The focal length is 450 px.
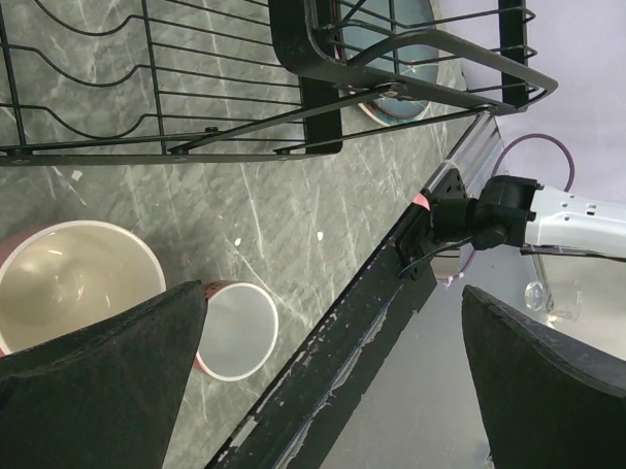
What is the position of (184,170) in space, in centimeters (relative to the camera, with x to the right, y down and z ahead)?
(-10.7, -5.4, 38.5)

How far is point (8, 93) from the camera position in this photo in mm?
302

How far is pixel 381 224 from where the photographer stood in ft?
1.865

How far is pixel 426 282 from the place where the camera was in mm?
636

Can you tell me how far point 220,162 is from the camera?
15.16 inches

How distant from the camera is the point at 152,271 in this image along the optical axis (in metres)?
0.263

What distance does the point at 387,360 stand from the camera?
569mm

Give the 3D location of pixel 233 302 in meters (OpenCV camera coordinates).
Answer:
(-0.063, 0.055, 0.364)

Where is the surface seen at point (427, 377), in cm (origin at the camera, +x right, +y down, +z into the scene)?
(16.9, 21.1, 63.8)

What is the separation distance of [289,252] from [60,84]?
0.240 m

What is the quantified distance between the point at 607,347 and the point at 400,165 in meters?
0.774

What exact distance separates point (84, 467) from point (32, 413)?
2.1 centimetres

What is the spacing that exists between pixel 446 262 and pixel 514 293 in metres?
0.294

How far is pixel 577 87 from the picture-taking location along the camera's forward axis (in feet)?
2.229

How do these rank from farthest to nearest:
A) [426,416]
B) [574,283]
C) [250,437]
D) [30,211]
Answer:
1. [574,283]
2. [426,416]
3. [250,437]
4. [30,211]

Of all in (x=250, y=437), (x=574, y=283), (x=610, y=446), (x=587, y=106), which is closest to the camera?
(x=610, y=446)

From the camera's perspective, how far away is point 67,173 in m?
0.325

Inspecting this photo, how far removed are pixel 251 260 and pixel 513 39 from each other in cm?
28.4

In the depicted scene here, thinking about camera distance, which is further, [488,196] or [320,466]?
[488,196]

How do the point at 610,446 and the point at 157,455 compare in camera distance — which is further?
the point at 157,455

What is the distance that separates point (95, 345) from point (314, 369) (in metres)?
0.415

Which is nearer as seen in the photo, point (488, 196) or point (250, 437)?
point (250, 437)

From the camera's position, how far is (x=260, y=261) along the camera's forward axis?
43.7 centimetres
